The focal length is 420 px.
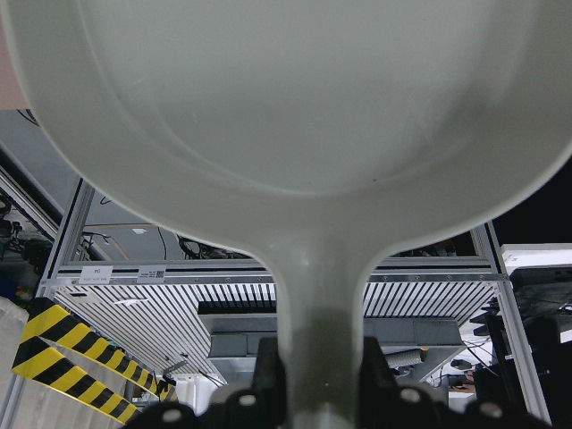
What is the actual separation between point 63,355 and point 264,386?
1261 mm

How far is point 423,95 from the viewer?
19.8 centimetres

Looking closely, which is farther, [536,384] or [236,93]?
[536,384]

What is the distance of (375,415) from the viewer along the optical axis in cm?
11.7

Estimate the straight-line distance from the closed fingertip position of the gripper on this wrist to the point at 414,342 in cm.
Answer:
119.4

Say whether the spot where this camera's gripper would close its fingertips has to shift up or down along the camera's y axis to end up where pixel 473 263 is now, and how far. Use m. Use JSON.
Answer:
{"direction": "down", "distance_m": 0.067}

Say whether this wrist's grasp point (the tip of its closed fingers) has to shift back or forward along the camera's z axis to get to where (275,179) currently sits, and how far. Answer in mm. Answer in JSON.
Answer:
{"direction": "forward", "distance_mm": 41}

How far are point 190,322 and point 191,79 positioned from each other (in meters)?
1.21

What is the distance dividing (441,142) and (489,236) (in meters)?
1.02

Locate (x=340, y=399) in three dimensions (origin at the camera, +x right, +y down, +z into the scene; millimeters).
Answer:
(16, 57, 128)

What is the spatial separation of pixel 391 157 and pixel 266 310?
1.07 m

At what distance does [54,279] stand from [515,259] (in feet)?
3.98

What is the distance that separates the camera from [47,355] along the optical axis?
109.3 cm

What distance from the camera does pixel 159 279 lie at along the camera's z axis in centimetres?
107.1

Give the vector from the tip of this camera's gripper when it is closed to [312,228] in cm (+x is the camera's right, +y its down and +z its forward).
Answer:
(-0.2, -5.2, 0.9)

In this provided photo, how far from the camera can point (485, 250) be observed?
1.09 meters

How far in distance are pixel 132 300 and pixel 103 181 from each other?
43.06 inches

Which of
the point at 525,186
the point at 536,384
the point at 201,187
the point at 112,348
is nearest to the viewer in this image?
the point at 525,186

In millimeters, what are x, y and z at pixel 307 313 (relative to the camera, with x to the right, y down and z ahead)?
(7, 33, 140)

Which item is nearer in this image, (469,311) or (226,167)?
(226,167)

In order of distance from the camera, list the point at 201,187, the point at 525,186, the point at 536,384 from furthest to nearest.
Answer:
the point at 536,384
the point at 201,187
the point at 525,186

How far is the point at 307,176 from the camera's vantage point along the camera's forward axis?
201 millimetres

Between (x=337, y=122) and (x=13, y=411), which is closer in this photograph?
(x=337, y=122)

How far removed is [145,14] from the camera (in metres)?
0.19

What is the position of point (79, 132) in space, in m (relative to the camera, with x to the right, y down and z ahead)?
(-0.081, -0.032, 0.162)

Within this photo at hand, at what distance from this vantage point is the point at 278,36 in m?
0.19

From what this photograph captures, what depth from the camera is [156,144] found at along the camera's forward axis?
193 mm
